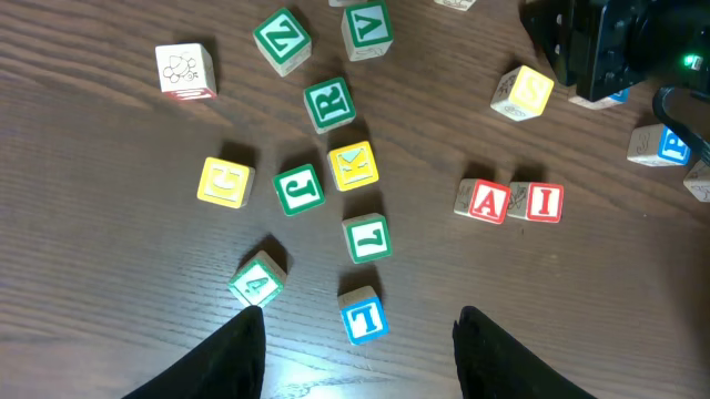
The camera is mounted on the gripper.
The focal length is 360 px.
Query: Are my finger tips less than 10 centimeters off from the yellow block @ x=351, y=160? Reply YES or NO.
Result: NO.
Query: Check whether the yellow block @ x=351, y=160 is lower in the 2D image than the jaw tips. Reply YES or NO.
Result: NO.
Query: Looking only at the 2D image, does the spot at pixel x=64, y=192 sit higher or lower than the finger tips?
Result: The spot at pixel x=64, y=192 is higher in the 2D image.
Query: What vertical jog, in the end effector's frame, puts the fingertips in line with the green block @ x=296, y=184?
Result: Shift 3.0 centimeters down.
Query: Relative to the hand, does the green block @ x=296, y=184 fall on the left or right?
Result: That's left.
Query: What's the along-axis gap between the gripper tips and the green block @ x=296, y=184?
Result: The green block @ x=296, y=184: 16.2 centimeters.
